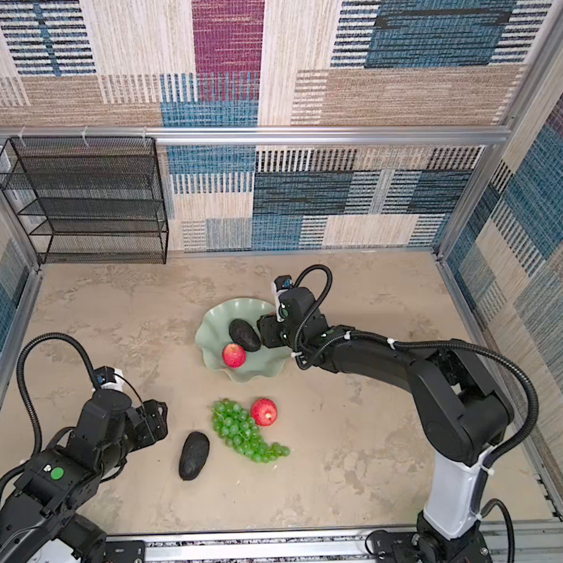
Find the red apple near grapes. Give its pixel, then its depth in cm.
(264, 411), 87.8 cm
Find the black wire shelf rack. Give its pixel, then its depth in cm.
(78, 200), 112.2 cm
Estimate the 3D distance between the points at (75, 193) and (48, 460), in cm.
75.4
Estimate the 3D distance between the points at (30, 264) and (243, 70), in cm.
80.4
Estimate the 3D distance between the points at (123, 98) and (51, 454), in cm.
72.3
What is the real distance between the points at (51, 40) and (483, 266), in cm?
111.0
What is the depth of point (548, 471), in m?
0.892
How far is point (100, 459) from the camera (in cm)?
59.6
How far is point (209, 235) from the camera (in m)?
1.229
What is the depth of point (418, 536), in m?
0.678
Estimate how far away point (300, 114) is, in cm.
95.5
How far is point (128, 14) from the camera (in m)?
0.784
